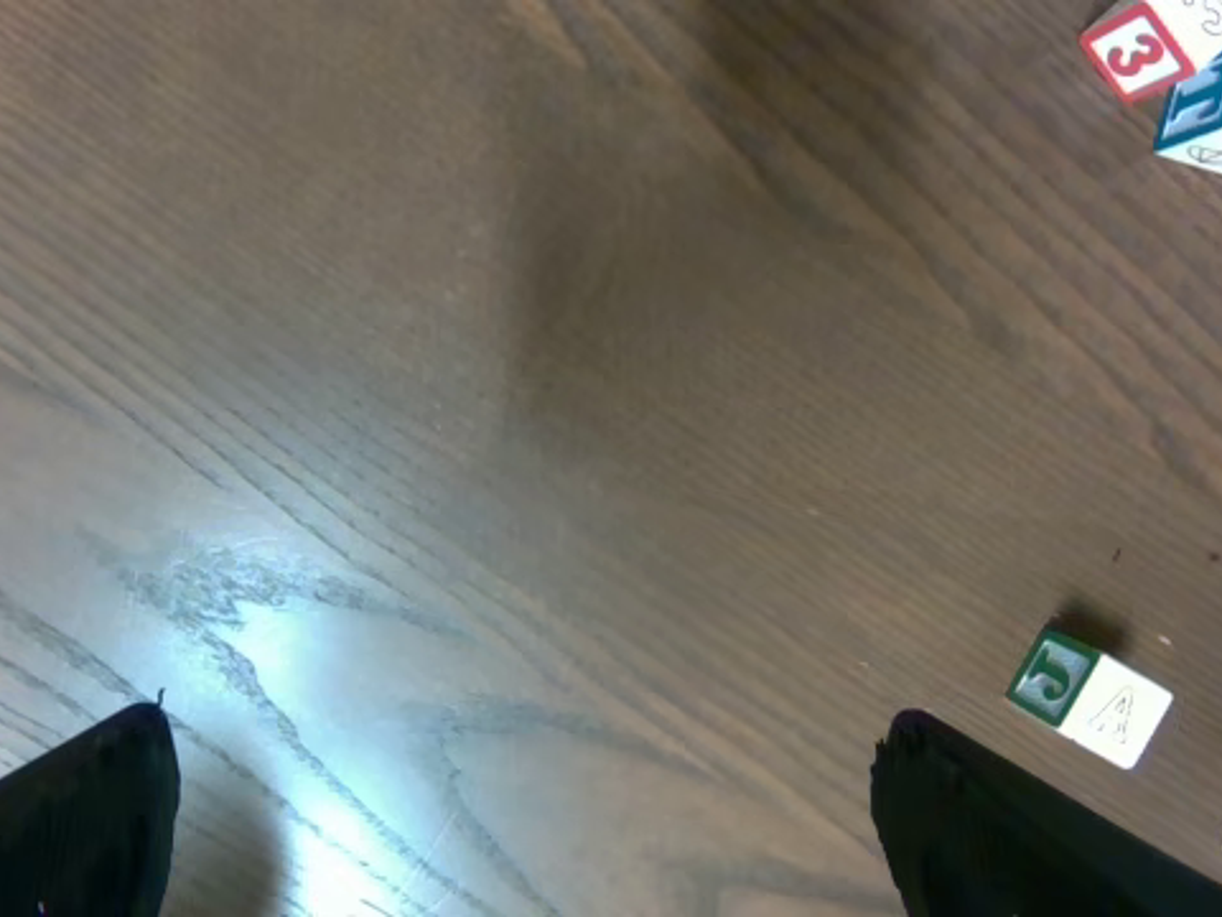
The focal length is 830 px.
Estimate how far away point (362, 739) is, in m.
0.281
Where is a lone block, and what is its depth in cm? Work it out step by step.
Location: (1085, 694)
Edges: (1067, 735), (1111, 658)
Size in the image = sqrt((1111 - 1067)**2 + (735 - 658)**2) = 89 px
True size ~ 2.9 cm
Depth = focal length * true size / size in the image = 830 * 2.9 / 89 = 27.0 cm
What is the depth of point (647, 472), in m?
0.282
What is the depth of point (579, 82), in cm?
27.1
